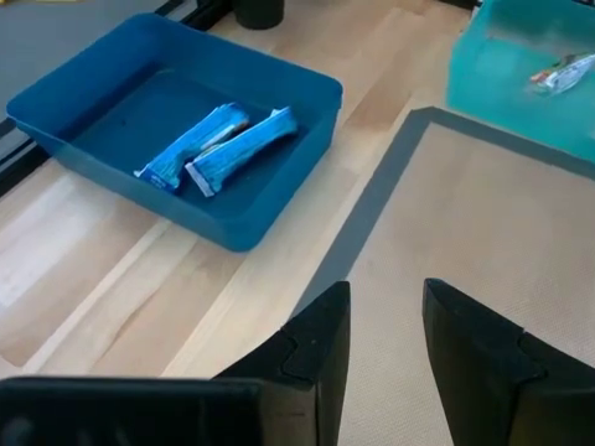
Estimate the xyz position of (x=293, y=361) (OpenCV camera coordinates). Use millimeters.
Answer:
(-1, 21, 62)

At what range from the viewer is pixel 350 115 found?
1.493ft

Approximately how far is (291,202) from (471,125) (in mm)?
227

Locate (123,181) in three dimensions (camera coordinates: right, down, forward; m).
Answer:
(-0.145, -0.035, 0.352)

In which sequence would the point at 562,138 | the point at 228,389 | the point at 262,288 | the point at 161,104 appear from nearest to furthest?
the point at 228,389
the point at 262,288
the point at 562,138
the point at 161,104

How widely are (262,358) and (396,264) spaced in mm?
300

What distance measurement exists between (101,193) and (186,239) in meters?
0.105

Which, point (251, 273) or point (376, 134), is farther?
point (376, 134)

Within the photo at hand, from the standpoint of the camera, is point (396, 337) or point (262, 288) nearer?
point (396, 337)

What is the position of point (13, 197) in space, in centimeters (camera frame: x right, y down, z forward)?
(-26.9, -2.4, 40.6)

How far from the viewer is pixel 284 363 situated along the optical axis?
0.062 m

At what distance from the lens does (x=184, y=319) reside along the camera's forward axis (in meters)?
0.333

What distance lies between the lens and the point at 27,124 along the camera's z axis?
39.2 cm

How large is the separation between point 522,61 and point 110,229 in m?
0.525

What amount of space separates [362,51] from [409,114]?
0.421 ft

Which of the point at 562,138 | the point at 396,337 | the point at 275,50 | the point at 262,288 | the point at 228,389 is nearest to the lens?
the point at 228,389

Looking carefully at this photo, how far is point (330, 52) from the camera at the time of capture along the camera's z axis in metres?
0.520

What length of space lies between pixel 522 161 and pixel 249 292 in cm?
31.3

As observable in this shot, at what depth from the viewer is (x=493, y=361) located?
0.061 m

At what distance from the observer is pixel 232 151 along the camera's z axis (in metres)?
0.391

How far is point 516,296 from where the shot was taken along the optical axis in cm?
32.6

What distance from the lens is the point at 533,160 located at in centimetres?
40.7

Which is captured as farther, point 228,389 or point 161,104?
point 161,104
